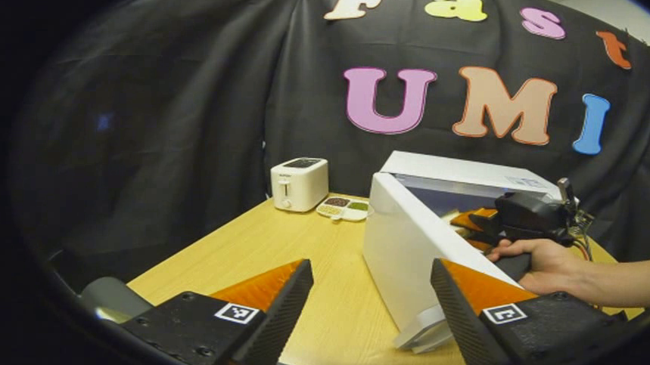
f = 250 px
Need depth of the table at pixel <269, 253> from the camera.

51.4 cm

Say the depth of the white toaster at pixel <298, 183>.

67.6 cm

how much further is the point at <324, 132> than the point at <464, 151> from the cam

15.4 cm

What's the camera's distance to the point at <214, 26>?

58.1 cm

